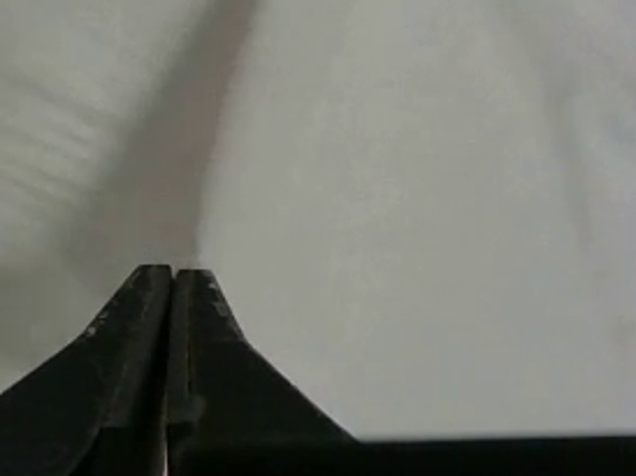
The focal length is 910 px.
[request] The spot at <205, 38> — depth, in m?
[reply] 0.196
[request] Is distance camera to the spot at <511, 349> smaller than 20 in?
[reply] Yes
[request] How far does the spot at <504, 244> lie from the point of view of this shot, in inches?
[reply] 9.6
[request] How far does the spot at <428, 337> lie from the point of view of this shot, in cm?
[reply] 23.2
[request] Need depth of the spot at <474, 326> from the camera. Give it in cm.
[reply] 24.0
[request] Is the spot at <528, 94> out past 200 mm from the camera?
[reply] Yes
